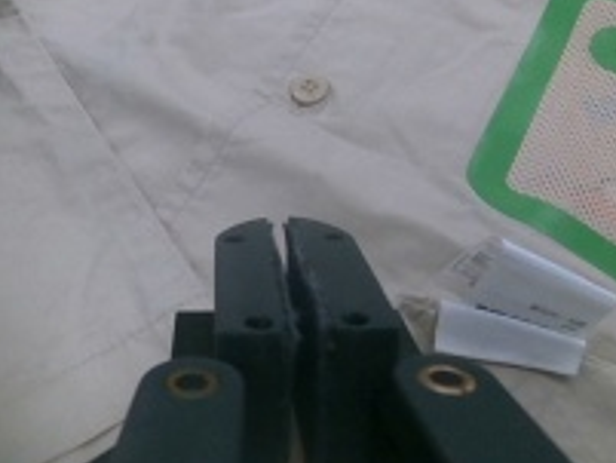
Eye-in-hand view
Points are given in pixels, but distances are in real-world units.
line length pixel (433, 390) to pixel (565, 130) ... 0.135 metres
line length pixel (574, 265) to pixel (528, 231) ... 0.013 metres
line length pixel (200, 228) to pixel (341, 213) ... 0.035 metres
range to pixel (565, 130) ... 0.188 metres
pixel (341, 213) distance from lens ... 0.167 metres
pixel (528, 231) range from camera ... 0.169 metres
